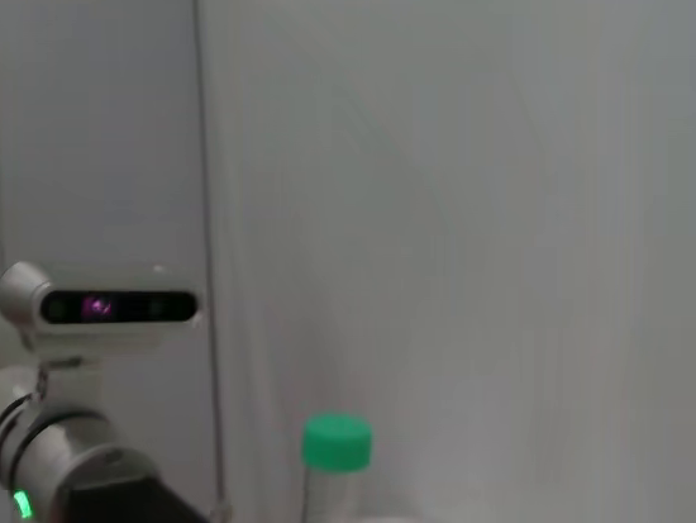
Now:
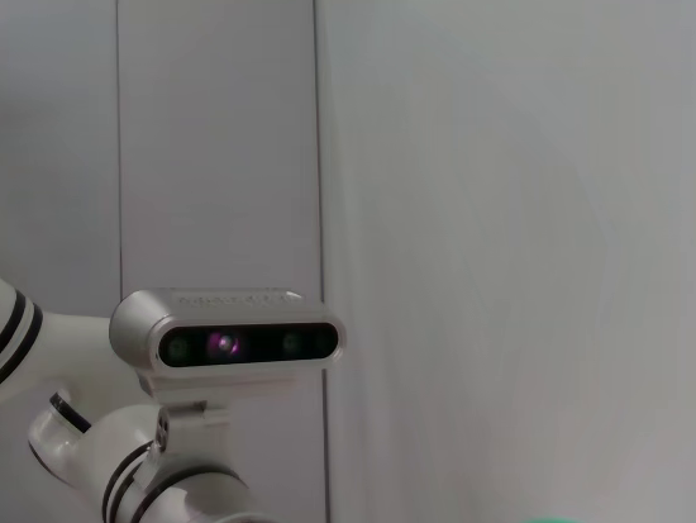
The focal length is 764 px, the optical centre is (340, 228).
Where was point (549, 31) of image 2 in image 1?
[400, 29]
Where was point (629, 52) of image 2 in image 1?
[464, 51]
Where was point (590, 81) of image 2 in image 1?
[433, 76]
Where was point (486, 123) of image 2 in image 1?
[349, 111]
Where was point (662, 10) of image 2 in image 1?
[489, 16]
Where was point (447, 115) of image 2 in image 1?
[316, 104]
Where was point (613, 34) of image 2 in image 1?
[451, 35]
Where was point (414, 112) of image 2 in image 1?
[287, 100]
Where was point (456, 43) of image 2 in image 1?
[322, 37]
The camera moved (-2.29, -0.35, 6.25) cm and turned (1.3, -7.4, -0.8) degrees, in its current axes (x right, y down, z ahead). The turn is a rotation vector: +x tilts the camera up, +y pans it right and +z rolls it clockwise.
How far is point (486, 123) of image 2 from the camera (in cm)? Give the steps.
Same point in image 1: (349, 111)
Lens distortion: small
With the camera's turn undone = (349, 111) rotated by (-1.3, 7.4, 0.8) degrees = (450, 128)
Parallax in x = 450 - 486 = -36 px
Pixels from centre = 450 - 340 = 110 px
Depth = (focal length × move right - pixels from centre × move ahead) / parallax = (764 × (-2.29) - 110 × 6.25) / (-36) = (-1749.56 - 687.5) / (-36) = -2437.06 / (-36) = 67.7 cm
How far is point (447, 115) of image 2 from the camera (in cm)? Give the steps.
Same point in image 1: (316, 104)
Lens distortion: small
With the camera's turn undone = (316, 104) rotated by (-1.3, 7.4, 0.8) degrees = (416, 122)
Parallax in x = 416 - 447 = -31 px
Pixels from centre = 416 - 340 = 76 px
Depth = (focal length × move right - pixels from centre × move ahead) / parallax = (764 × (-2.29) - 76 × 6.25) / (-31) = (-1749.56 - 475) / (-31) = -2224.56 / (-31) = 71.8 cm
